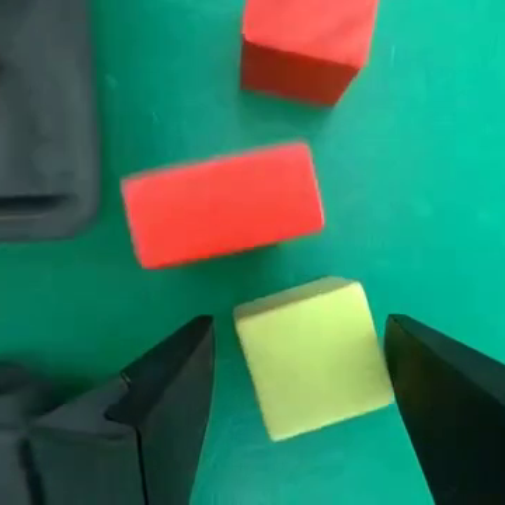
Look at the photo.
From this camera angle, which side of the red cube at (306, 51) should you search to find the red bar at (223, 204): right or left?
left
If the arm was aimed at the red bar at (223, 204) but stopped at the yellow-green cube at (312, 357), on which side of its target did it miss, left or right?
right
